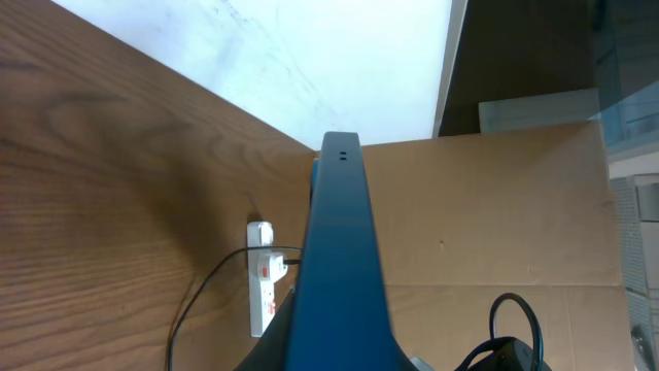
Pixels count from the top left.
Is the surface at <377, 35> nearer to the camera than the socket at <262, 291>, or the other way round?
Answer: the surface at <377, 35>
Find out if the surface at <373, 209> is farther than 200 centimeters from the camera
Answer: no
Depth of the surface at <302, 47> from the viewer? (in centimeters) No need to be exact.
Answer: 41 centimeters
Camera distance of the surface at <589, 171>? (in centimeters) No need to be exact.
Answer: 83 centimeters
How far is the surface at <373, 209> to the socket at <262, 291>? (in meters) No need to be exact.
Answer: 0.47 meters
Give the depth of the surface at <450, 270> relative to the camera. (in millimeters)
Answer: 910 millimeters
